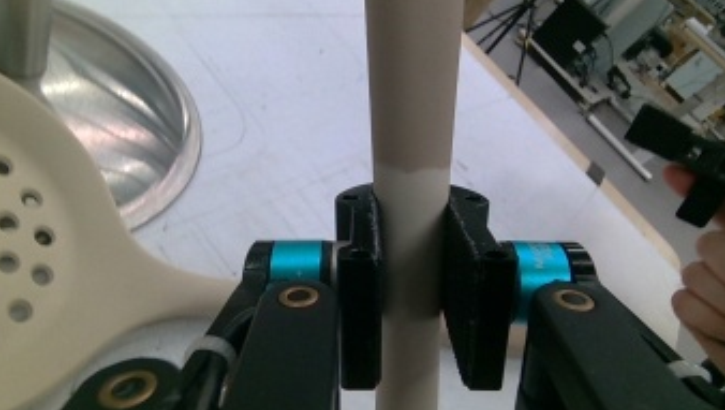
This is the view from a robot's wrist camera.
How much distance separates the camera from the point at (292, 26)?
~33.5 centimetres.

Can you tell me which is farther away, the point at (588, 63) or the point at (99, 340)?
The point at (588, 63).

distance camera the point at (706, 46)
~217.4 centimetres.

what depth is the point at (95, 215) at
~16.2 centimetres.

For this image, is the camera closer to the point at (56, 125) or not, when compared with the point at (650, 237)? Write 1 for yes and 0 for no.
1

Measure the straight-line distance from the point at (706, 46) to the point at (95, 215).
~275.0 centimetres.

